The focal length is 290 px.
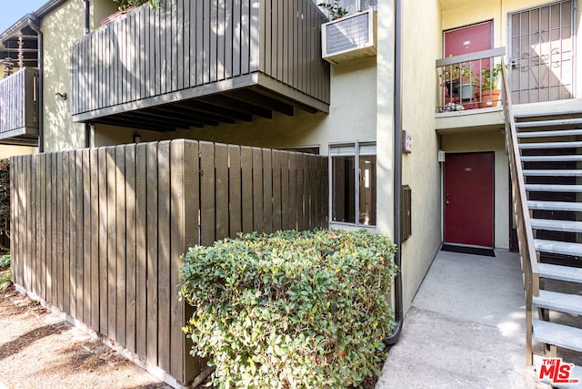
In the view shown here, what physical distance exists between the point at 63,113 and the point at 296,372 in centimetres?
779

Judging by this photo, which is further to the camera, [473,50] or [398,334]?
[473,50]

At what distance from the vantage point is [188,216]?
2.44 meters

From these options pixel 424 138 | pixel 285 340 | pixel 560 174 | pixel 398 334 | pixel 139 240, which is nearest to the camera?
pixel 285 340

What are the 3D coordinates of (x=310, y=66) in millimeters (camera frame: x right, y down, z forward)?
(299, -1945, 4430)

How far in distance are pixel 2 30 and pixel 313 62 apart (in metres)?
9.23

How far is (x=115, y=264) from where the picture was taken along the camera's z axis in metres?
3.02

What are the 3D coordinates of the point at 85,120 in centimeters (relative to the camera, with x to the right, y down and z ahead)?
(-412, -147, 579)

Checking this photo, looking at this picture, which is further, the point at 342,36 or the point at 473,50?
the point at 473,50

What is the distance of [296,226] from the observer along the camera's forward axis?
3873 millimetres

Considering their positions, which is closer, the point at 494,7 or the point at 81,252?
the point at 81,252

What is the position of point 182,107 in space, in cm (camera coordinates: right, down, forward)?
(-184, -146, 491)

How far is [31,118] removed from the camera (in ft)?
23.3

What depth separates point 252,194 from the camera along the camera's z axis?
10.2 ft

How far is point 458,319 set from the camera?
3764 mm

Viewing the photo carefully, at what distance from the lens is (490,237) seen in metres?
6.78

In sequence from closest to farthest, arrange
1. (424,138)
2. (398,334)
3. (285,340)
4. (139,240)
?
(285,340) → (139,240) → (398,334) → (424,138)

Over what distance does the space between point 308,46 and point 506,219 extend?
583 cm

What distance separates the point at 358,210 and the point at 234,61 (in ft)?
9.35

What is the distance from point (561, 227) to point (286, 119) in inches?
167

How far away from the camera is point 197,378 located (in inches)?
101

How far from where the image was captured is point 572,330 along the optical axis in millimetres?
2748

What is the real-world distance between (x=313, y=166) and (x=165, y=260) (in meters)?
2.46
